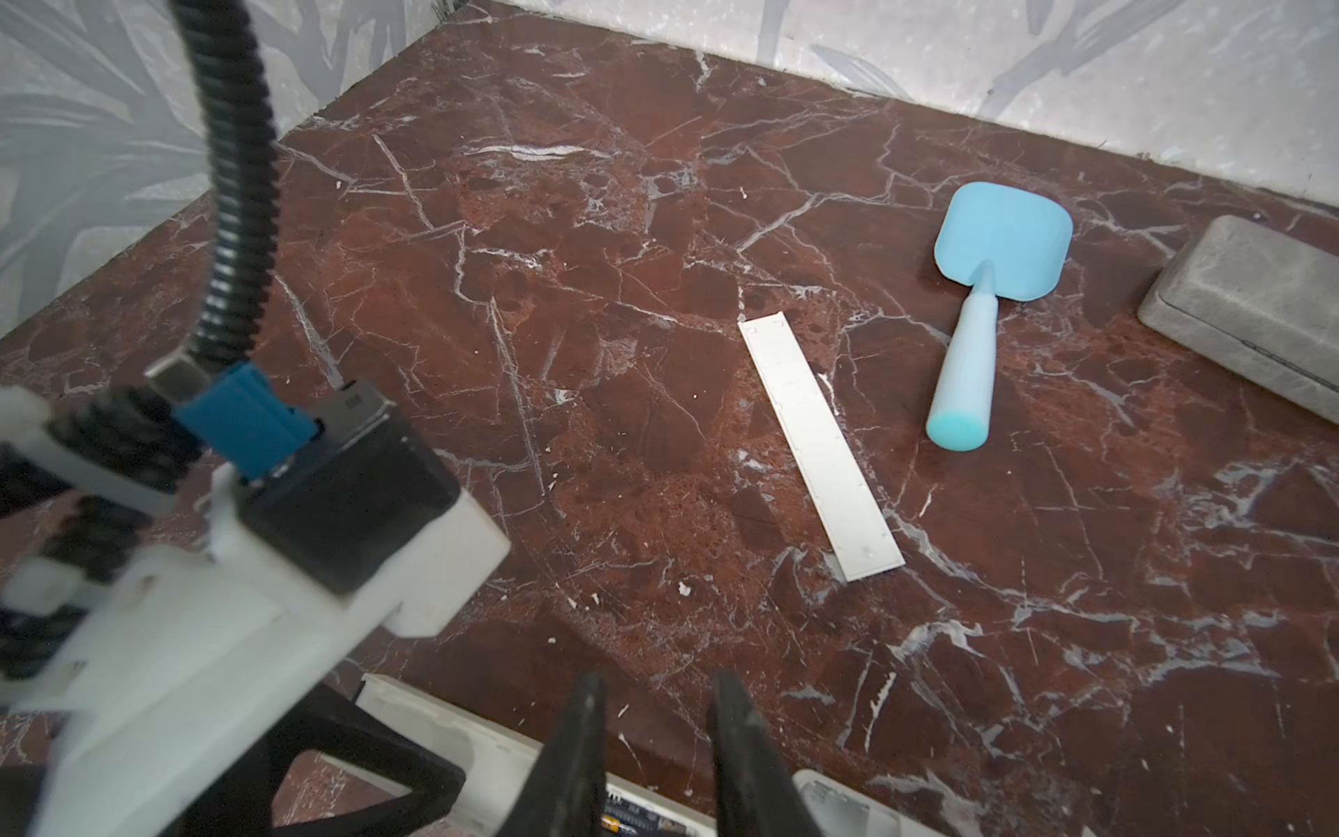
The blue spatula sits 298 mm from the camera.
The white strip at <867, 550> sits 225 mm from the camera.
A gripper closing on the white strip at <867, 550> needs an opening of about 28 mm.
